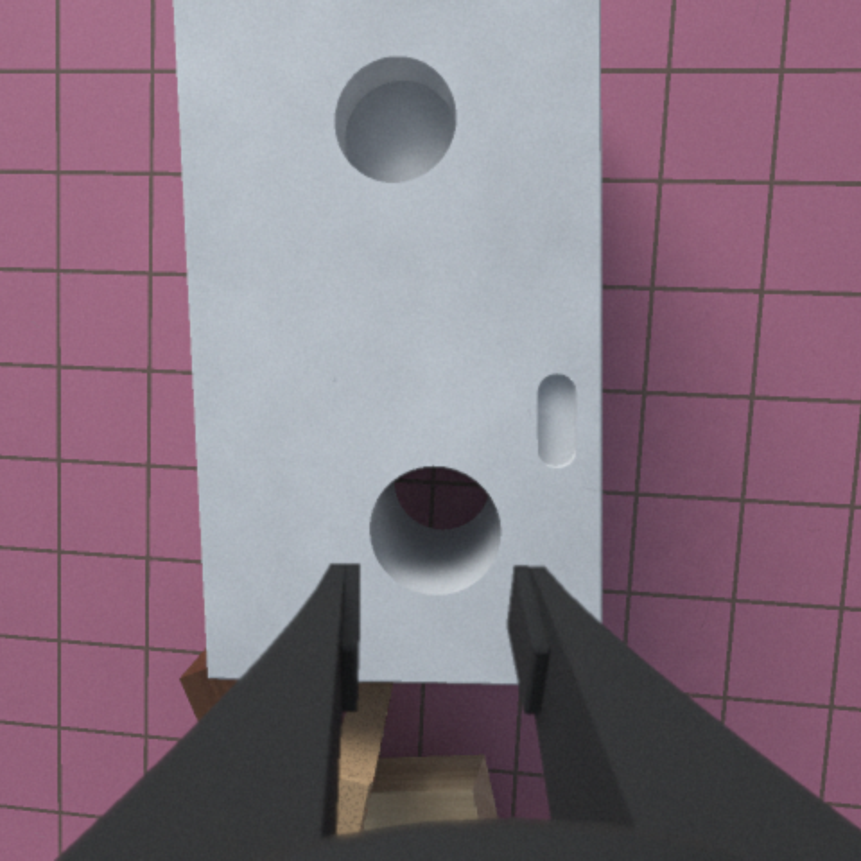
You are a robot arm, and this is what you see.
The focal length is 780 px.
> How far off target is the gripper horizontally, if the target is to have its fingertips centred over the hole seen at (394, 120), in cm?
9.5 cm
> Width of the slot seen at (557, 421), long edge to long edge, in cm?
0.9 cm
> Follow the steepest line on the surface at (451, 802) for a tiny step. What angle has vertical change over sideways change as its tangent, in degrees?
12°
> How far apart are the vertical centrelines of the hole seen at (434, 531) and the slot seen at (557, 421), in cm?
4.0 cm
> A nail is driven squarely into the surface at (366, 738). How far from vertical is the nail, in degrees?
90°
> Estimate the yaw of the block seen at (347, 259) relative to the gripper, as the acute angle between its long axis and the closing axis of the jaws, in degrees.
88°
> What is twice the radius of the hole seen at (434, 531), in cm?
3.3 cm
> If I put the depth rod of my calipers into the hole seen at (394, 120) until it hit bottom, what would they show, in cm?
1.7 cm
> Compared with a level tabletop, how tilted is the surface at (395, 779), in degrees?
90°
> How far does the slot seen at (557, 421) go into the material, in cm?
0.3 cm
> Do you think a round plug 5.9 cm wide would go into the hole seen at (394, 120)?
no
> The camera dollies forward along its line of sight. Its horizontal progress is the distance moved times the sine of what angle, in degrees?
6°
